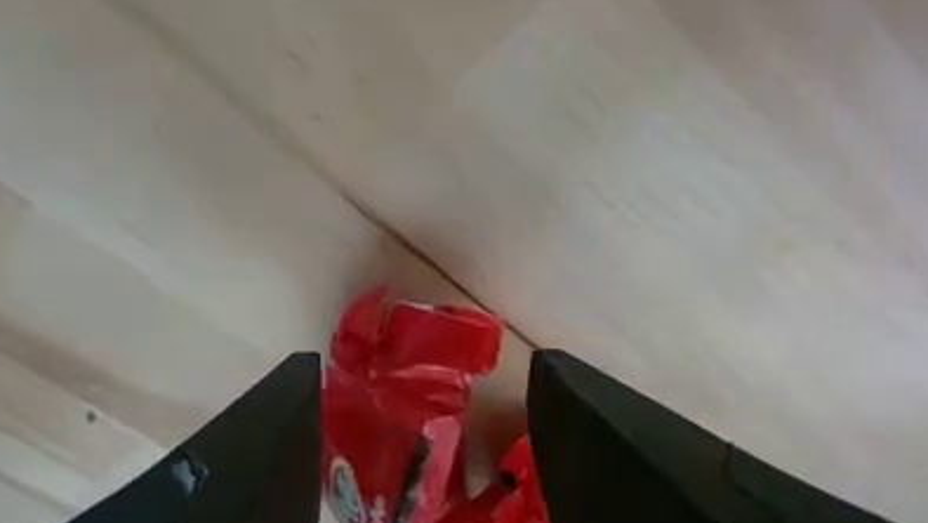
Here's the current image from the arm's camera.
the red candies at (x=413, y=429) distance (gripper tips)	0.8 centimetres.
